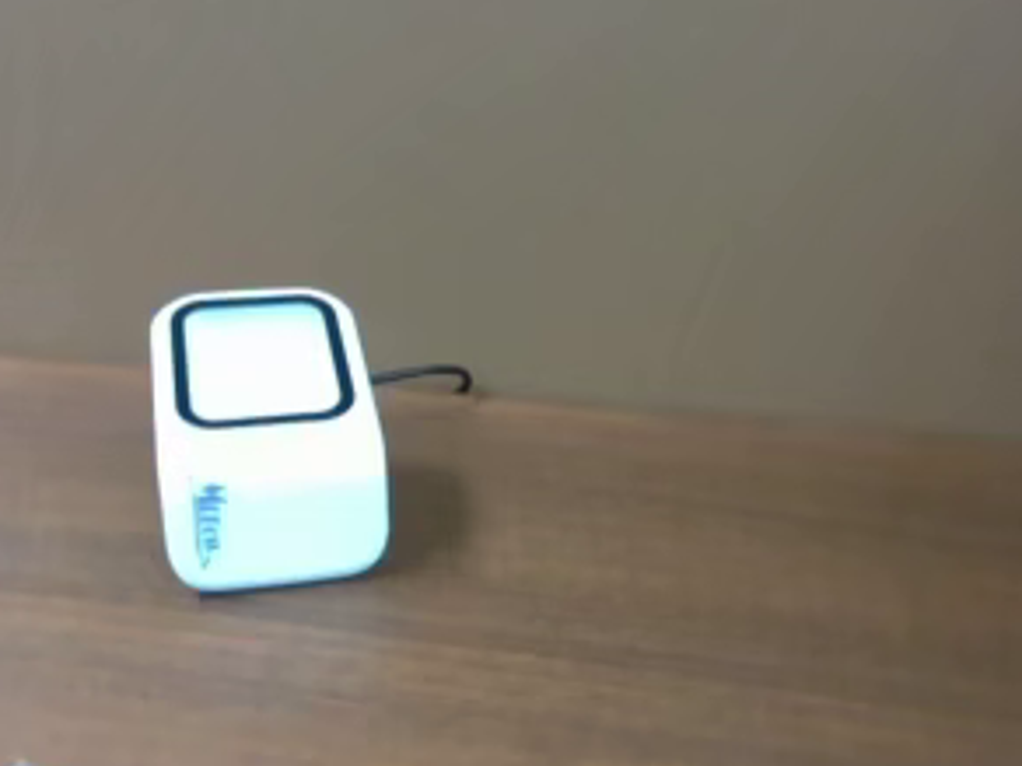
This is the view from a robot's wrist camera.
### In a selfie-style mirrored version of this photo, is the white box-shaped barcode scanner on the right side?
yes

### Where would the white box-shaped barcode scanner land, top or bottom, once the image is given a quarter-turn clockwise?
top

